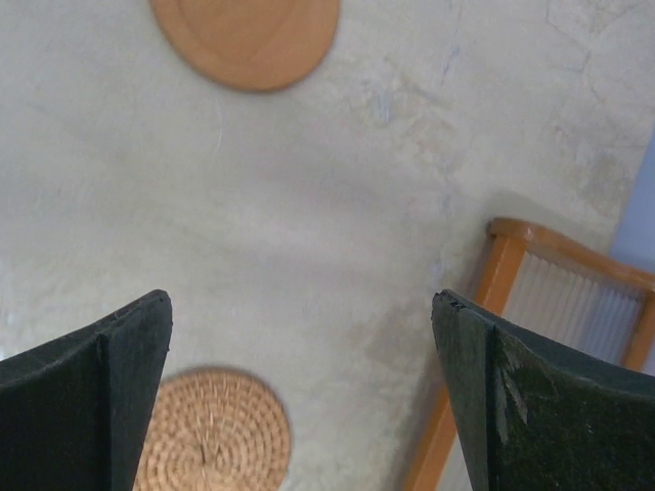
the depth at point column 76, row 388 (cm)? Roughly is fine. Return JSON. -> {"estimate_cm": 8}
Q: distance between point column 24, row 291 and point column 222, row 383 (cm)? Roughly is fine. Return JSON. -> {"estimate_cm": 10}
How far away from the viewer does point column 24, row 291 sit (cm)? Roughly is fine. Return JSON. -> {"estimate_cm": 19}
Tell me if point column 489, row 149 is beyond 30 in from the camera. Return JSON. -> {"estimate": false}
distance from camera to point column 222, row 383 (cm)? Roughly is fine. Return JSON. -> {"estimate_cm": 23}
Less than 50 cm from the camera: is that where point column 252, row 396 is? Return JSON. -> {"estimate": true}
